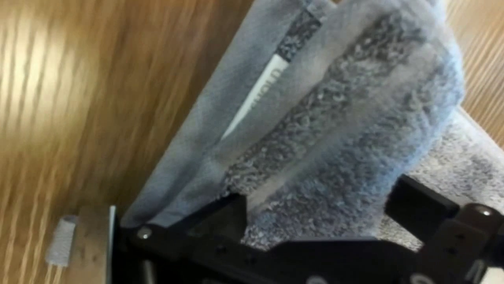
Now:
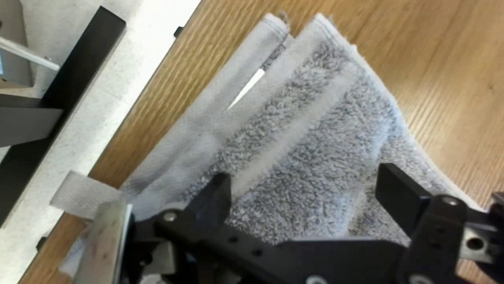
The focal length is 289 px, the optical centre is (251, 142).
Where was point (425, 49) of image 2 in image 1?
out of view
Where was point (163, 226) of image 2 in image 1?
on the gripper
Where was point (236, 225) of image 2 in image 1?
on the gripper
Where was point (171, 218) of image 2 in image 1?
on the gripper
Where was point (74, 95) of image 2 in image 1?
out of view
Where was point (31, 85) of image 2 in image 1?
out of view
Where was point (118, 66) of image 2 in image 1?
out of view
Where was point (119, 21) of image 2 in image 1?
out of view
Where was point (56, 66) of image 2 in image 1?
out of view
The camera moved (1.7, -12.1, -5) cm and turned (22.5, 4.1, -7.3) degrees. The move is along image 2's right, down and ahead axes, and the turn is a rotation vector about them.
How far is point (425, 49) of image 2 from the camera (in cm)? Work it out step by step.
Match in image 1: out of view, so can't triangulate
Depth ~ 18.2 cm
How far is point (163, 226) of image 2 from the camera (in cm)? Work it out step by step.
Match in image 1: it moves with the camera, so can't triangulate
Depth ~ 10.3 cm
